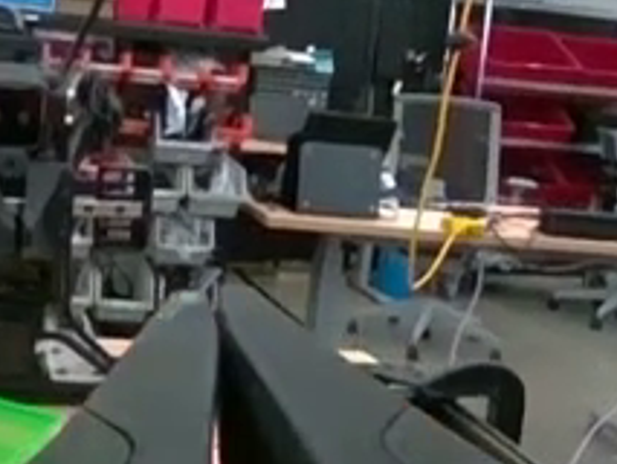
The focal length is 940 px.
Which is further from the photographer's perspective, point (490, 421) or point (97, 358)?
point (490, 421)

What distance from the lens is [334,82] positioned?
441.5cm

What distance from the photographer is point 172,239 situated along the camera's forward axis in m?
2.254

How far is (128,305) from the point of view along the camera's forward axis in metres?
2.241

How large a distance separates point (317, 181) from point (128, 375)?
7.667 feet

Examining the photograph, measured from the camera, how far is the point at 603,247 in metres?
2.554

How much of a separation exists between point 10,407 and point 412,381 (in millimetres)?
397

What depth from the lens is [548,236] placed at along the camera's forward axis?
2553 mm

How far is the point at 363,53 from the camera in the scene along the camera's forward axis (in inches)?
175.46

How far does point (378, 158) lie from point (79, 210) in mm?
1891

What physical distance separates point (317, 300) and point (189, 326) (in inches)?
110.73

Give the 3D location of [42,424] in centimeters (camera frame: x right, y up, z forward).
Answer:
(-16.7, -12.1, 57.3)

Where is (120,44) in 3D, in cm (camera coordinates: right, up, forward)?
(-45.6, 45.2, 220.2)

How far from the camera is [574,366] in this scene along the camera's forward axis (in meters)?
3.934

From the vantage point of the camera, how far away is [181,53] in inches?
88.45

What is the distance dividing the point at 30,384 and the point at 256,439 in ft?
2.204

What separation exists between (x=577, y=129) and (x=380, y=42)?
94.6 centimetres

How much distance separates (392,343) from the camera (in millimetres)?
3749

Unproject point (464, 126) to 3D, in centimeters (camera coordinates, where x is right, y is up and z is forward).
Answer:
(50.2, 36.1, 329.4)
